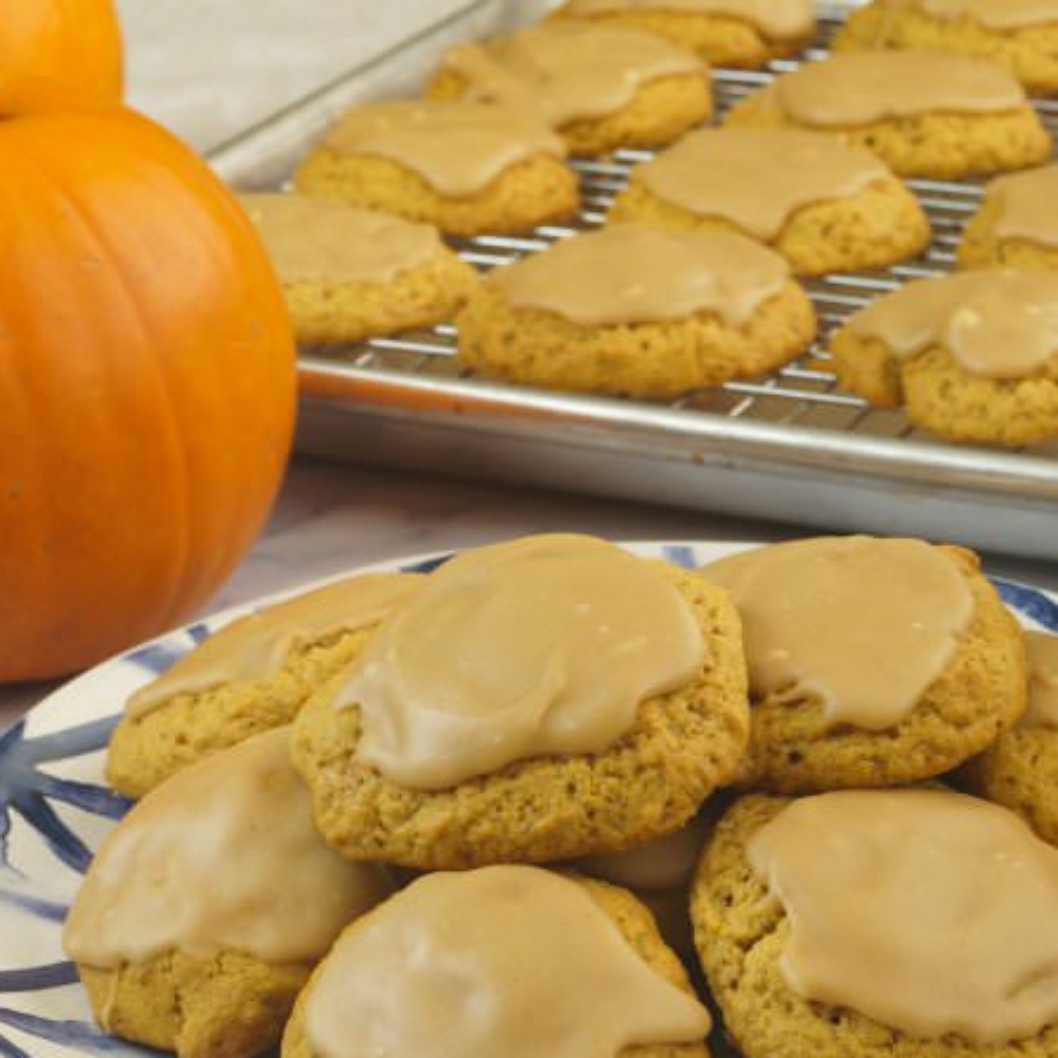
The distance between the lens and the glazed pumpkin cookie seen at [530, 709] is 60.6 cm.
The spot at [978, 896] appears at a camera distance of 59.8 cm.
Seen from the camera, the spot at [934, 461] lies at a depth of 80.8 cm.
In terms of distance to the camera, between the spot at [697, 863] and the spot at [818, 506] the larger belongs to the spot at [818, 506].
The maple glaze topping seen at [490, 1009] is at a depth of 58.6 cm.
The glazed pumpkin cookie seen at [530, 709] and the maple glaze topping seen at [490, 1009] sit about 4.9 cm from each other.
